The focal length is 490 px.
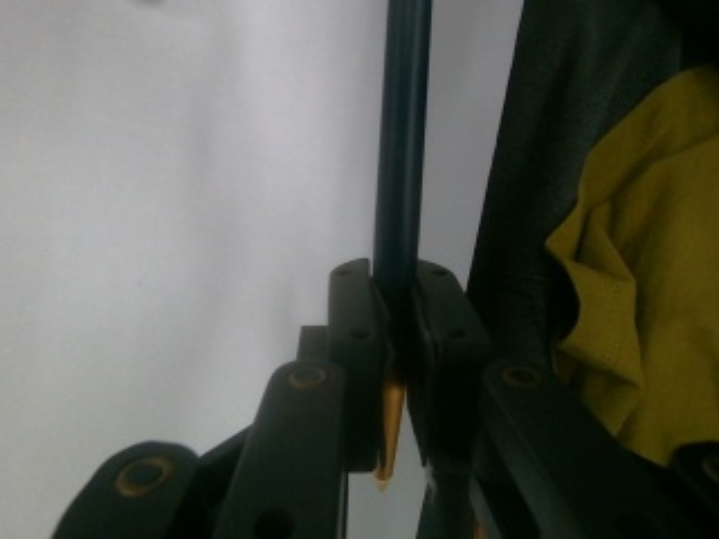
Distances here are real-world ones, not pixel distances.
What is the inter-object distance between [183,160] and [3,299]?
0.059 metres

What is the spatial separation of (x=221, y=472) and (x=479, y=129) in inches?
4.86

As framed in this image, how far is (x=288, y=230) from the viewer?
13.8 centimetres

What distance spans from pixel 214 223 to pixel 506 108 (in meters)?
0.162

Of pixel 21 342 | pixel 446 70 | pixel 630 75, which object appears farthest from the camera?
pixel 630 75

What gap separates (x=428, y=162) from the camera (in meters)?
0.146

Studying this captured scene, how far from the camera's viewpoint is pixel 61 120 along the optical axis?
0.415 feet

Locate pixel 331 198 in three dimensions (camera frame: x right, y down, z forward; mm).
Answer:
(-8, -20, 141)

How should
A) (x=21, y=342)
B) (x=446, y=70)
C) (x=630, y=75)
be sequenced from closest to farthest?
(x=21, y=342), (x=446, y=70), (x=630, y=75)

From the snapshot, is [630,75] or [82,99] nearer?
[82,99]

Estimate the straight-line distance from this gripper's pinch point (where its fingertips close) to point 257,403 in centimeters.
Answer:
5.1

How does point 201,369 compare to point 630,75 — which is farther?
point 630,75

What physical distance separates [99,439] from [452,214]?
0.385ft

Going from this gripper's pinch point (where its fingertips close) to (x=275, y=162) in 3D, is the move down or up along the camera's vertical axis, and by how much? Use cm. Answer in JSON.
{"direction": "up", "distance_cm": 3.8}

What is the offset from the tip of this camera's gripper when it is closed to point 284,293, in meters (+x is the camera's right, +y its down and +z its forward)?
(-0.027, -0.001, 0.024)

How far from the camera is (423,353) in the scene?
8.3 cm

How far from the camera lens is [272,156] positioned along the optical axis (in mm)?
137

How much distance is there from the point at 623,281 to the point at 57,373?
0.657 ft

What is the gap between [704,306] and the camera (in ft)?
0.654

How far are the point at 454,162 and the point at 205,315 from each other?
3.37 inches

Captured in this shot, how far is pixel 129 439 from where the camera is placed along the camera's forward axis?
0.423ft

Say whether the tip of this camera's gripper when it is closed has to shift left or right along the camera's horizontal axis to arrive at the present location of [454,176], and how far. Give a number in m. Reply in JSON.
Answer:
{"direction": "right", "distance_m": 0.023}

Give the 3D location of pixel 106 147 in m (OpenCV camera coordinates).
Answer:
(-0.068, -0.033, 0.129)

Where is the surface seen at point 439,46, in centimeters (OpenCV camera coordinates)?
(2.4, -6.7, 14.7)

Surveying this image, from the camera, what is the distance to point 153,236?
13.1 cm

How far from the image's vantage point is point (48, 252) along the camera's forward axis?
12.5cm

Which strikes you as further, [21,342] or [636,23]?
[636,23]
